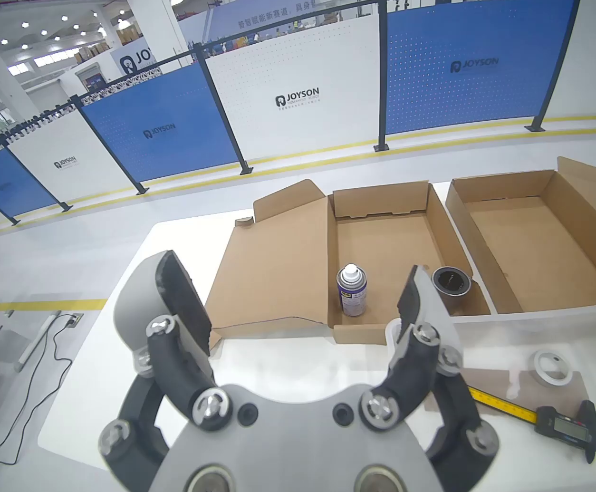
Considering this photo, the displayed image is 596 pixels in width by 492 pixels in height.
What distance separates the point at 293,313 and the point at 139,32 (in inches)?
127.53

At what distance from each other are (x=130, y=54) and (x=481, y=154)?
341.6 centimetres

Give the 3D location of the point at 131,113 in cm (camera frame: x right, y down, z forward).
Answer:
(-168.7, -134.1, 222.2)

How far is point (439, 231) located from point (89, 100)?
3.270 meters

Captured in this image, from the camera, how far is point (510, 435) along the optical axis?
242 mm

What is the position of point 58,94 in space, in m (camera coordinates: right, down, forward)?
(-2.676, -1.700, 2.304)

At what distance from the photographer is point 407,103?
80.85 inches

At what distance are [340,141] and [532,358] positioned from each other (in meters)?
2.429

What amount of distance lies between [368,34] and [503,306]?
223.6cm

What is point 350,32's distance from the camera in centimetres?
172.5

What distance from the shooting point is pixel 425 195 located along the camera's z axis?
0.489 meters

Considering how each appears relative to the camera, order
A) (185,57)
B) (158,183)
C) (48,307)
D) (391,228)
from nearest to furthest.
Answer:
(391,228)
(48,307)
(185,57)
(158,183)

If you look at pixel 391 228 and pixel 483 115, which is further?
pixel 483 115

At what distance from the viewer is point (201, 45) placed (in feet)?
6.046

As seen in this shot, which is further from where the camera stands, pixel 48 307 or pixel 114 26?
pixel 114 26

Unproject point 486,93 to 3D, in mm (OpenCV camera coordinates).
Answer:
(1671, -1353, 1923)

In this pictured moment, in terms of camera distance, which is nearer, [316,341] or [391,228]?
[316,341]

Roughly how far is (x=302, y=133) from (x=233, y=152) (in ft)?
2.535

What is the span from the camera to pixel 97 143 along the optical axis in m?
2.464

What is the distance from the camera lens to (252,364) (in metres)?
0.371

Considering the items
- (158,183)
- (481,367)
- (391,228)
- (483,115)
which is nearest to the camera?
(481,367)

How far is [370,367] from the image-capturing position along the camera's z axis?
33.3cm

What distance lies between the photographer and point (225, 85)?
6.672 ft
